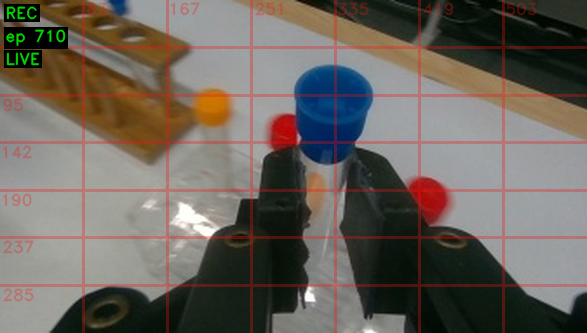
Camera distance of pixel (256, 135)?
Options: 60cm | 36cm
36cm
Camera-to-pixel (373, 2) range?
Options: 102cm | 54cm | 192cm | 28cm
192cm
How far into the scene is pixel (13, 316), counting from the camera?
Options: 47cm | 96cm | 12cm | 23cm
23cm
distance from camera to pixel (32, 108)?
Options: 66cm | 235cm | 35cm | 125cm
35cm
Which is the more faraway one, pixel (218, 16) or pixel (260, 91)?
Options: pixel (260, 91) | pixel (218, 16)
pixel (218, 16)
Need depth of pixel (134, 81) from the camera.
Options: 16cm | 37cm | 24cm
37cm
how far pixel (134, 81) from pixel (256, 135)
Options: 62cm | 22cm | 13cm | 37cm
13cm
